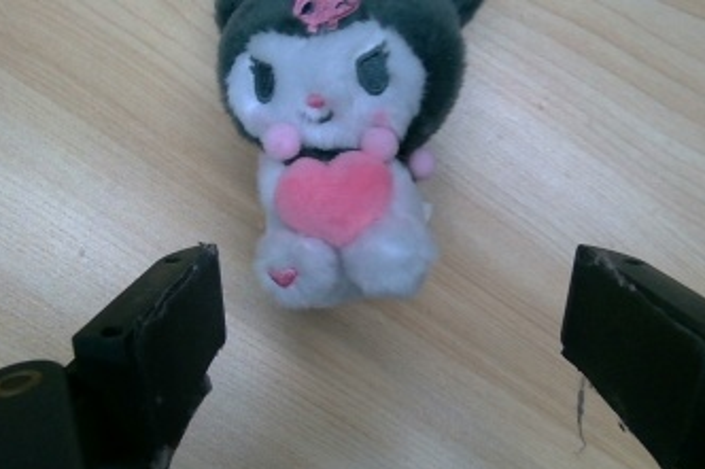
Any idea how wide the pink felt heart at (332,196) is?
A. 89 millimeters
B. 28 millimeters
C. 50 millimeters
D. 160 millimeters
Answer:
B
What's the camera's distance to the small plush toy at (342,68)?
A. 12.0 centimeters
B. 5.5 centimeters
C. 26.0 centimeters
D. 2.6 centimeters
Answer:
A
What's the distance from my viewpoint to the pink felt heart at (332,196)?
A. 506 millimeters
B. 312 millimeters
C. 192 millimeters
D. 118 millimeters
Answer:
D
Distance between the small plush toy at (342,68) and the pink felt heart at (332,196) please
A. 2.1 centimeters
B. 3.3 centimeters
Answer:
B
